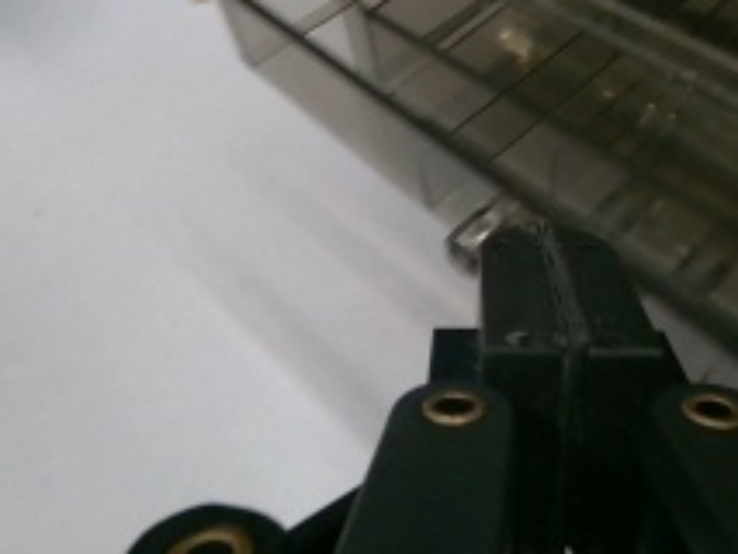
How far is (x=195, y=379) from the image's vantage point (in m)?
0.244

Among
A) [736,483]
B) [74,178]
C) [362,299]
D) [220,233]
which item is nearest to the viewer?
[736,483]

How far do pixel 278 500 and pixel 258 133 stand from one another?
0.467 ft

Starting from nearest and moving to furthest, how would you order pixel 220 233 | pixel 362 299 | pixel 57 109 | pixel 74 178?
pixel 362 299
pixel 220 233
pixel 74 178
pixel 57 109

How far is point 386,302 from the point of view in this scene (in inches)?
9.59

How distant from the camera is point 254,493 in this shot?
0.722ft

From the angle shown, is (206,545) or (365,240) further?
(365,240)

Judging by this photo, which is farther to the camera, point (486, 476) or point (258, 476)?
point (258, 476)

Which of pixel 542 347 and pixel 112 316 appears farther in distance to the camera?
pixel 112 316

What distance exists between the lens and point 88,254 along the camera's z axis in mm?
281

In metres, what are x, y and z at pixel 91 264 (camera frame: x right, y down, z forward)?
(-0.096, -0.005, 0.278)

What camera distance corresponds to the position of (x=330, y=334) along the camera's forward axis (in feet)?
0.794

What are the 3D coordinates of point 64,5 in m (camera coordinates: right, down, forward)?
(-0.143, -0.130, 0.370)

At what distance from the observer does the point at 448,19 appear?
0.192 m

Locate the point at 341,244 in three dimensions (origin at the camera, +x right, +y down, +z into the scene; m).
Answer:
(-0.008, -0.011, 0.260)

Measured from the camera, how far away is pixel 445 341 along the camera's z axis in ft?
0.299

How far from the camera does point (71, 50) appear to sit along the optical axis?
34.8 cm

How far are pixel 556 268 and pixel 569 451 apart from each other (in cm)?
2.5

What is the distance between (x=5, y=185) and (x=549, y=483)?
11.27 inches

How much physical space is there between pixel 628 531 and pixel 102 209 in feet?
0.832

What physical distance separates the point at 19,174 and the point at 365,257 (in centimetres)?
15.0

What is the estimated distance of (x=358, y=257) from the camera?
25.5 centimetres

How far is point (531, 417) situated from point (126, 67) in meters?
0.303
